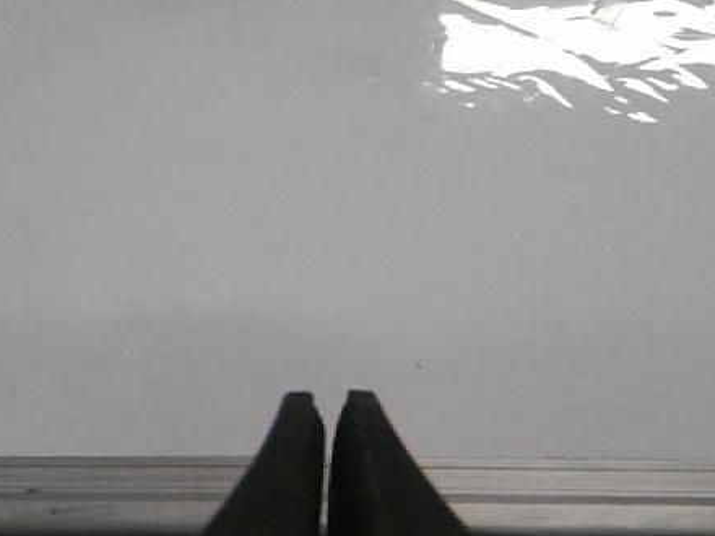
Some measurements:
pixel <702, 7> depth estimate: 24 centimetres
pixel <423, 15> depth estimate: 25 centimetres
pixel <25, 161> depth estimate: 24 centimetres
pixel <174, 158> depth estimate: 24 centimetres
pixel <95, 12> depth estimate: 25 centimetres
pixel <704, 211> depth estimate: 23 centimetres
